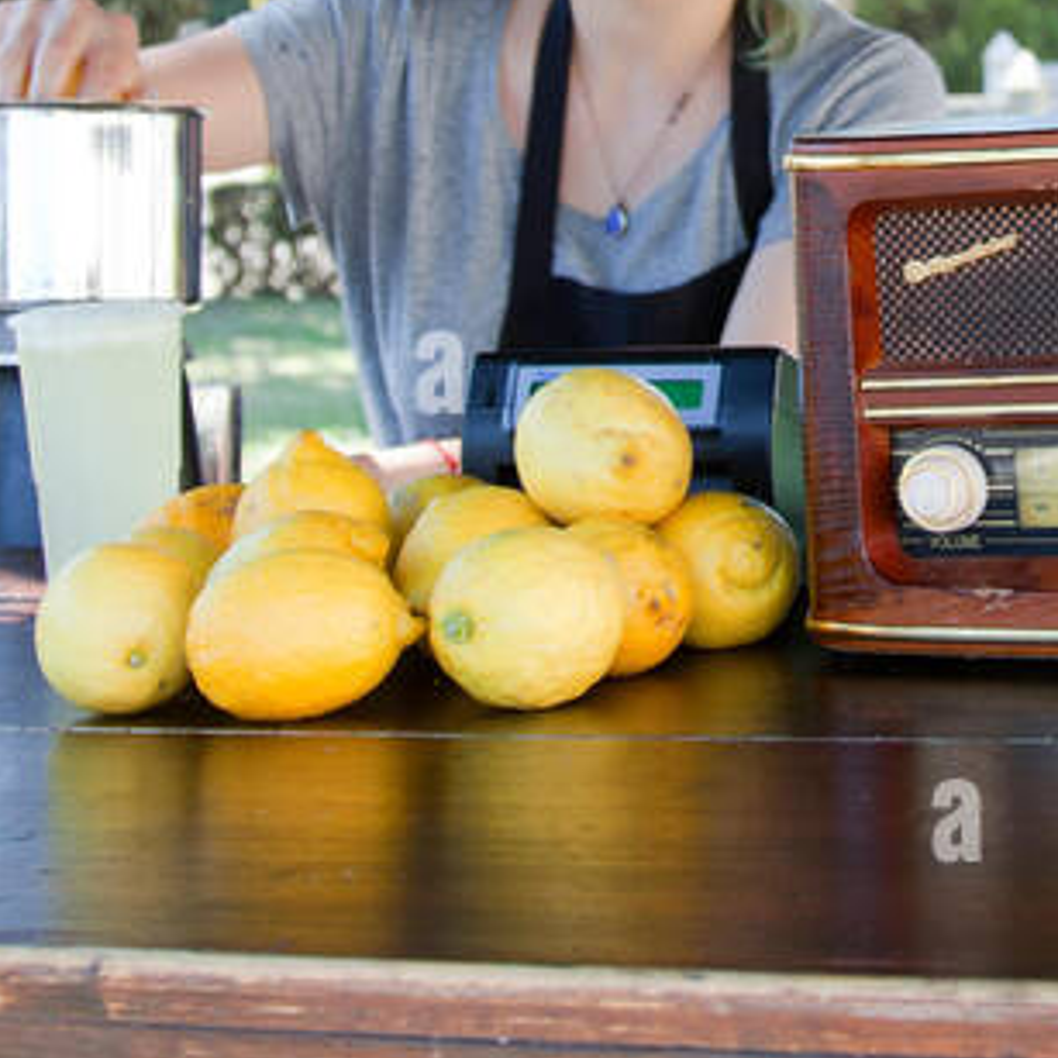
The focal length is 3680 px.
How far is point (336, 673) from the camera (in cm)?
154.5
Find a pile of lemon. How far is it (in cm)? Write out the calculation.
Position in the image: (425, 577)
Edge pixels: (43, 632), (787, 529)
Size in pixels = √((787 - 43)² + (632 - 529)²) = 751 px
True size ≈ 32.5 cm
Depth = focal length × true size / size in pixels = 3680 × 32.5 / 751 = 159.3 cm
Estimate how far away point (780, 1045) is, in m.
1.147
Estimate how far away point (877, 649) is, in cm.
159.0
